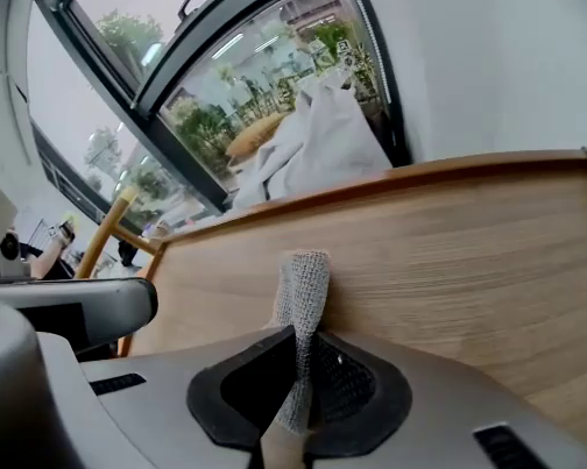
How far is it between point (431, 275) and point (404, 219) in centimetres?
4.4

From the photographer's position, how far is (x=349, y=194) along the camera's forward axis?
14.3 centimetres

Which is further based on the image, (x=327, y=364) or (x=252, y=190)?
(x=252, y=190)

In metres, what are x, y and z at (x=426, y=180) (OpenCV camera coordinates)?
(0.101, -0.042, 0.112)

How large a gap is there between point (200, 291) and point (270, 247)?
0.106 m

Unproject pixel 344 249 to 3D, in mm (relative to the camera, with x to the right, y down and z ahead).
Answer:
(37, 11, 125)

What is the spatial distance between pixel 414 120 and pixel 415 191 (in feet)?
1.034

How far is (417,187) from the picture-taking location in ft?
0.384

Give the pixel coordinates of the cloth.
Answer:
(302,289)

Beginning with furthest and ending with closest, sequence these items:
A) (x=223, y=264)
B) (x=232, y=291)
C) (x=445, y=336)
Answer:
(x=223, y=264) > (x=232, y=291) > (x=445, y=336)

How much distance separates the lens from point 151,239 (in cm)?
103.6

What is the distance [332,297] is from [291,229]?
0.076 metres

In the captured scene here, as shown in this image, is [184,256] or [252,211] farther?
[184,256]

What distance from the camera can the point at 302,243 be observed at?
149 millimetres

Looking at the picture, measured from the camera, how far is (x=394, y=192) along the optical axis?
12.6cm

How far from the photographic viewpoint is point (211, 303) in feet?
0.553

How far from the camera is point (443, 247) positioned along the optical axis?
8.8 cm

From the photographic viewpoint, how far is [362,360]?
0.199ft
